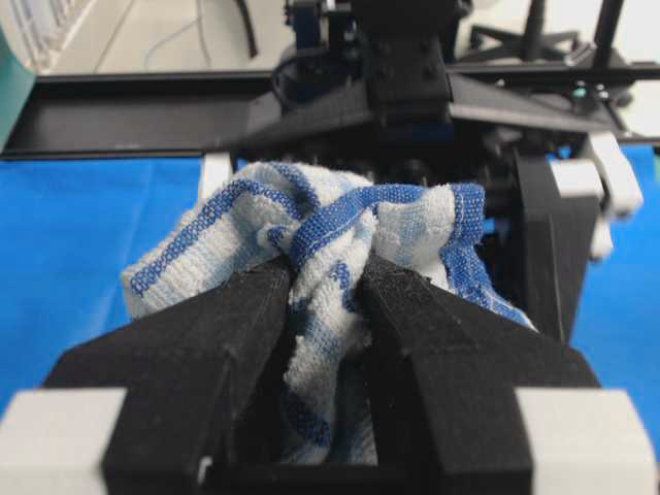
Query: What's the depth of pixel (14, 414) in this frame?
Result: 3.5 inches.
Query: Please determine how far apart pixel (14, 414) and the black frame rail at (125, 113) are.
Result: 29.4 inches or so.
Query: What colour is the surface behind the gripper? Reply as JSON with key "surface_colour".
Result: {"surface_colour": "blue"}
Query: At what distance from the camera does the black frame rail at (125, 113) appear?
Result: That's 31.0 inches.
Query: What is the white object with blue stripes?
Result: A cloth
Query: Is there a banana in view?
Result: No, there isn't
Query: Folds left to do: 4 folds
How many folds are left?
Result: 4 folds
